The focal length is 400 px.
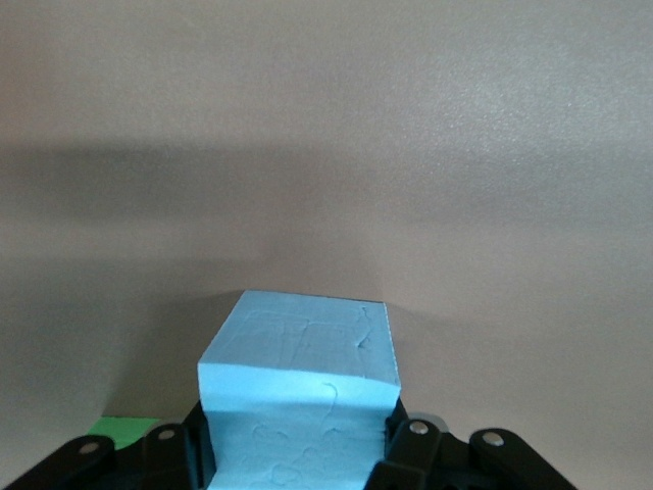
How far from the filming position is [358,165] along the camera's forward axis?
0.157 meters

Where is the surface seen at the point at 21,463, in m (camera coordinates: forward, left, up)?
(0.198, 0.155, -0.109)

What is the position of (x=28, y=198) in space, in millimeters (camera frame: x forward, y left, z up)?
(164, 126, 20)

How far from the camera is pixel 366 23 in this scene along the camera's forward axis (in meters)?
0.144

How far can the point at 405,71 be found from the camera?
148mm

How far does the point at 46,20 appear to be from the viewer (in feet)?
0.482

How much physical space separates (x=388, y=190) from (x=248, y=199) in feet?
0.186

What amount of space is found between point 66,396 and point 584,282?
0.790ft

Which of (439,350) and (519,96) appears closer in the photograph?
(519,96)

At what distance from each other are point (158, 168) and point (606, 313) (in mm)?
200

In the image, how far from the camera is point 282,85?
0.150m

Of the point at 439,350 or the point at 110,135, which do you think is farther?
the point at 439,350

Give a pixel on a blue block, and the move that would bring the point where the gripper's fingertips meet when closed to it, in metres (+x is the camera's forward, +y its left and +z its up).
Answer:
(299,408), offset (-0.046, -0.002, 0.011)

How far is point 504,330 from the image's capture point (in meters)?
0.174

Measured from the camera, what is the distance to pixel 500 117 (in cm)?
15.2

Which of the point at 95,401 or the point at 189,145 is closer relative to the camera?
the point at 189,145

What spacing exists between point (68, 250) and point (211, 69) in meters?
0.098

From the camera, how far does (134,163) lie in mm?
159
